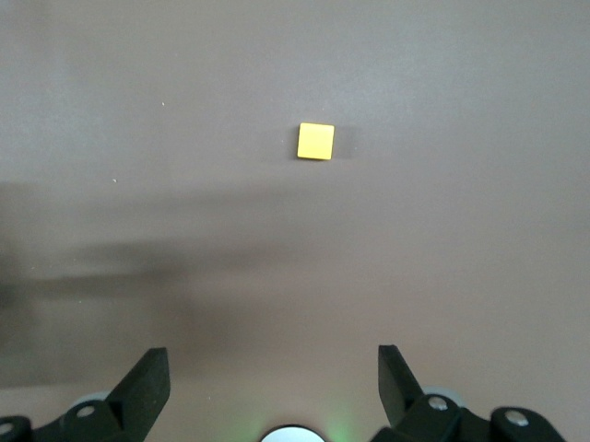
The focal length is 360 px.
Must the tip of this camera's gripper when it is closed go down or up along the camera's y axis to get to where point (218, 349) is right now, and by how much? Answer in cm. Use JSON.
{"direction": "down", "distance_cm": 18.0}

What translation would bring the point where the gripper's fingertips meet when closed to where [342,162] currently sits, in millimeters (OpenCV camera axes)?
(84, -157, 418)

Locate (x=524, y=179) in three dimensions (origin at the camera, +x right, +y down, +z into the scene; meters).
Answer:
(0.373, -0.071, 0.581)

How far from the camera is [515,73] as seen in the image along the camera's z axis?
54.3cm

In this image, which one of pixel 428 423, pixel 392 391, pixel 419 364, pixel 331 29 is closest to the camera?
pixel 428 423

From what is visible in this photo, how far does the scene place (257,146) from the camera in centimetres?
57.9

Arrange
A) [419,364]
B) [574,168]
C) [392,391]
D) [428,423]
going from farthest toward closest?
1. [419,364]
2. [574,168]
3. [392,391]
4. [428,423]

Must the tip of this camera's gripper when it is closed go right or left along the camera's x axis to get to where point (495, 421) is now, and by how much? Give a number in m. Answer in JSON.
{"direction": "right", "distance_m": 0.065}

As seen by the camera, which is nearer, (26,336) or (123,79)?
(123,79)

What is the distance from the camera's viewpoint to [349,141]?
574 millimetres

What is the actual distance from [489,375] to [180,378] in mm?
590

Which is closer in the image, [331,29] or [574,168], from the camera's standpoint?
[331,29]

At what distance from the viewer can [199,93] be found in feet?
1.842

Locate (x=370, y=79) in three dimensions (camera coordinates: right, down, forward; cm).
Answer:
(11.3, -22.2, 55.1)

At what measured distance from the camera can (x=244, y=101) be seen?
56.3 cm

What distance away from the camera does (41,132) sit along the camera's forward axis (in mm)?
582

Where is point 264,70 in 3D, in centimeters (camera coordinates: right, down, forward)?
(-5.2, -23.6, 55.1)

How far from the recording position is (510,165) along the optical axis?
0.577m

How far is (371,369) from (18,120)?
0.750 m

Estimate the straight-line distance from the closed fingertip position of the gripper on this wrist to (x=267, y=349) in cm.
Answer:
53.6

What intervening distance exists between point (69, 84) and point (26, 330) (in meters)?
0.463

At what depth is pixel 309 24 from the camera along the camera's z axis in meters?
0.534

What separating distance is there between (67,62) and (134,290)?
392mm

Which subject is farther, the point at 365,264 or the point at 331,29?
the point at 365,264

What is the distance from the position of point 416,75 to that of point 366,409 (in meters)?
0.612

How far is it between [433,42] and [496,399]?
656 mm

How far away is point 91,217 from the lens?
0.614 metres
